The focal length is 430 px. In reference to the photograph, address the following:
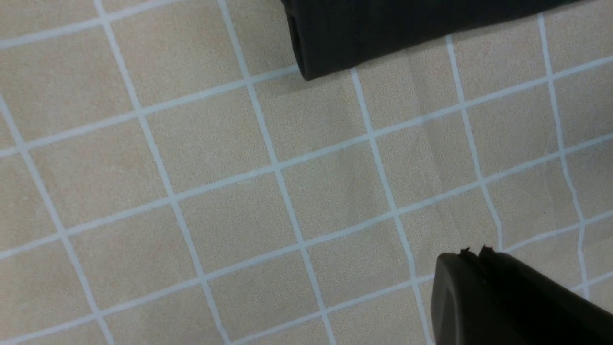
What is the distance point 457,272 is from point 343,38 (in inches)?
4.82

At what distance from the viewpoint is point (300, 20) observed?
185mm

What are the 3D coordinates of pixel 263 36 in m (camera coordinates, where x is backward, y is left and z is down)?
(-0.186, 0.019, -0.061)

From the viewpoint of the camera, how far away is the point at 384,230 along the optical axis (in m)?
0.21

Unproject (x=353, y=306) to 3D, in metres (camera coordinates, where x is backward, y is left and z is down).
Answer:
(-0.220, -0.023, 0.065)

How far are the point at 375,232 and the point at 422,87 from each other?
7.3 cm

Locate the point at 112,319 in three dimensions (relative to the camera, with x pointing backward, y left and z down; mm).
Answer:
(-198, 89, 65)

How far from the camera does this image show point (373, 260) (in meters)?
0.22

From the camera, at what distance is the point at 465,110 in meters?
0.21

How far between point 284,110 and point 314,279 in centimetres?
8.3

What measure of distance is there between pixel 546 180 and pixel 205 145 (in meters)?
0.17

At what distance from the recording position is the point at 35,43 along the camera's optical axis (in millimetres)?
172

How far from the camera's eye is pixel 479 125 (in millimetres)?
213

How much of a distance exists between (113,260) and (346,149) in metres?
0.12

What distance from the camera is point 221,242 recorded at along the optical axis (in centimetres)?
20.1

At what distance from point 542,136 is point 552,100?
1.8 cm

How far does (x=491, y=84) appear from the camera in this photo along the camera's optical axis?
8.25 inches

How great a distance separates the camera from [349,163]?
0.20 m
